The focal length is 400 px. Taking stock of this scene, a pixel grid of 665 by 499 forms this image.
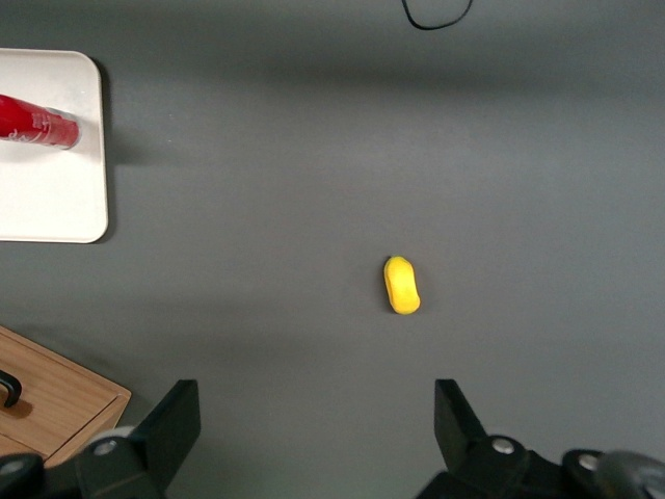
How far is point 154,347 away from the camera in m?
0.623

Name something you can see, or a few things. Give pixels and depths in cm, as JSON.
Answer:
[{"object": "bottle", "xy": [37, 123], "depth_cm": 49.4}]

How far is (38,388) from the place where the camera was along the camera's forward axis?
1.778 ft

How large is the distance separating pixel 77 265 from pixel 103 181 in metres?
0.136

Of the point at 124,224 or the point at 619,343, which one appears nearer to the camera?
the point at 124,224

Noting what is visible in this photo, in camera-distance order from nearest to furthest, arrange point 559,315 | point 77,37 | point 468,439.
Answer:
point 468,439 → point 77,37 → point 559,315

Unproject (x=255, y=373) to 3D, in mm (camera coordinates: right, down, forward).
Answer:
(-131, 196, 633)

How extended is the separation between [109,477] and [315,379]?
572mm

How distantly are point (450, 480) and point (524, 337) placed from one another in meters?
0.629

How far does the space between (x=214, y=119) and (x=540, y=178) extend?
0.490 m

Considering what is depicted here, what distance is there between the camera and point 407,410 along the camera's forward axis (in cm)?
64.9

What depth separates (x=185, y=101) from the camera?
570 millimetres

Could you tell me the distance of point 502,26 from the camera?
56.6 centimetres

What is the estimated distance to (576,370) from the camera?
646 mm

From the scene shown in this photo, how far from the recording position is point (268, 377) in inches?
24.99

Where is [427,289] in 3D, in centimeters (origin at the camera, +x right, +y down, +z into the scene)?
(13.9, 6.1, 62.0)

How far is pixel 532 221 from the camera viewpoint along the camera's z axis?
1.995 feet
